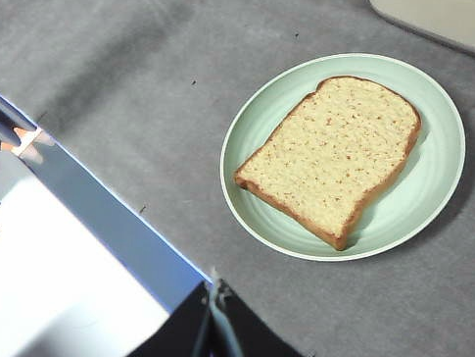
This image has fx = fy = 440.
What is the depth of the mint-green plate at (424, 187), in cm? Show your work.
Physical size ≈ 19.5 cm
Edge pixels: (221, 157), (463, 157)
Size in the image = 463 - 221 = 242 px
Depth = focal length * physical size / size in the image = 440 * 19.5 / 242 = 35.5 cm
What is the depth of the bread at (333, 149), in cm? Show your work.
Physical size ≈ 14.0 cm
Edge pixels: (287, 213), (381, 86)
Size in the image = sqrt((381 - 287)^2 + (213 - 86)^2) = 158 px
Depth = focal length * physical size / size in the image = 440 * 14.0 / 158 = 39.0 cm
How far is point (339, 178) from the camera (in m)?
0.362
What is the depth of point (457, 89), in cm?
38.2
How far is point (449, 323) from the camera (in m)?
0.314
